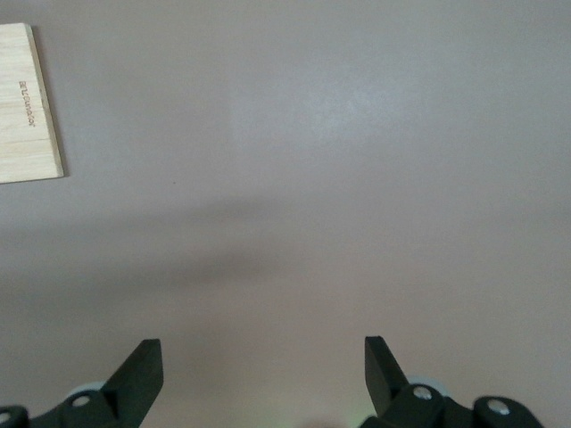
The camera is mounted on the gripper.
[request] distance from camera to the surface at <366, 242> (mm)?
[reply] Roughly 613 mm.
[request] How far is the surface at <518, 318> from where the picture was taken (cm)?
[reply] Roughly 64.2 cm.
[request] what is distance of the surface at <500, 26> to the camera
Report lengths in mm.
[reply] Roughly 550 mm.
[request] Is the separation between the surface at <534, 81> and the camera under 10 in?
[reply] No.
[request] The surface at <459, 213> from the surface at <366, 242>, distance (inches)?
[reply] Roughly 6.8 in.
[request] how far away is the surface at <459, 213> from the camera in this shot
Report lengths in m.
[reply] Roughly 0.605 m.
